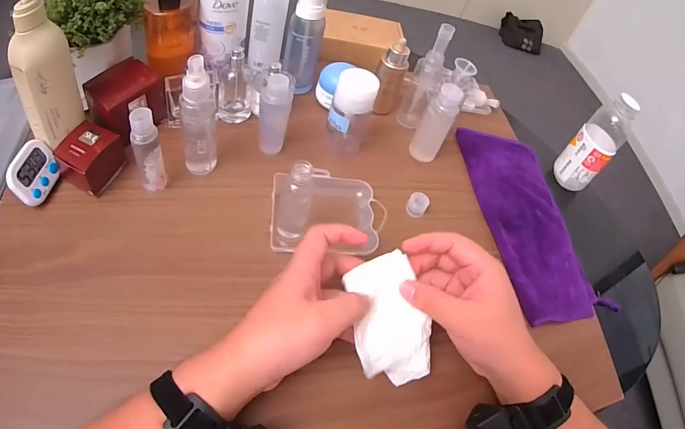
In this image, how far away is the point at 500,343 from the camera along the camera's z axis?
0.967ft

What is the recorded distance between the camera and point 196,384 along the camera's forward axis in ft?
0.824

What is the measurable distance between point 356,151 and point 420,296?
9.69 inches

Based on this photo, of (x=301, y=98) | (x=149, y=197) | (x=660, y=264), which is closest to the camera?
(x=149, y=197)

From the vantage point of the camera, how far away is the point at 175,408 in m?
0.237

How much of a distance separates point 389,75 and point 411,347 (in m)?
0.360

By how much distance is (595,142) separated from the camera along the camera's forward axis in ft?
1.740

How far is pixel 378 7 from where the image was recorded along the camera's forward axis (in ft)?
6.956

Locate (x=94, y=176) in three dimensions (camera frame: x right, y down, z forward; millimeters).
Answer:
(-275, -45, 390)

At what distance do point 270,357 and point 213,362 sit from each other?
0.041 meters

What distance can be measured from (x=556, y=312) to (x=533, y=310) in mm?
36

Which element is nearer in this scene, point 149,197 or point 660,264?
point 149,197

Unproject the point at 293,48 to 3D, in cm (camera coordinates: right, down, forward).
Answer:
(-7.0, -22.6, 52.1)

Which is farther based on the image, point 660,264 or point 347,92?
point 660,264

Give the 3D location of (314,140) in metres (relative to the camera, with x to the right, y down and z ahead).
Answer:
(-0.036, -0.095, 0.514)

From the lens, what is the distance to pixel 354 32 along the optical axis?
62.9 centimetres

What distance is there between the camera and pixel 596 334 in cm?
41.9

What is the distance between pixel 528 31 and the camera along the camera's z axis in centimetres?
240.6

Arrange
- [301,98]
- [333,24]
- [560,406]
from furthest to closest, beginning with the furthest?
[333,24] → [301,98] → [560,406]

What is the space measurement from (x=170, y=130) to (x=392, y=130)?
0.298 m

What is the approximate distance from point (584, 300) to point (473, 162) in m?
0.241

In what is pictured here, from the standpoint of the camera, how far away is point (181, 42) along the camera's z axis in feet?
1.453
